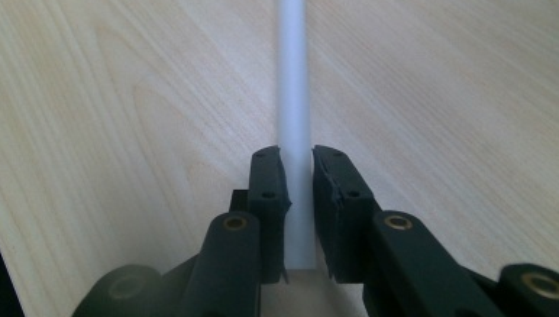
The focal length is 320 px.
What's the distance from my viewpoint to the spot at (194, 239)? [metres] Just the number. 0.110
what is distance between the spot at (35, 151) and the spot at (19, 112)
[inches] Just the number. 0.8
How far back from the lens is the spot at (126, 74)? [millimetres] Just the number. 134
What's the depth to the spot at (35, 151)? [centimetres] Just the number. 12.2
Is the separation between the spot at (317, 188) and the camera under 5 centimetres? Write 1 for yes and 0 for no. 0
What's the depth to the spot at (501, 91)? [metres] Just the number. 0.130
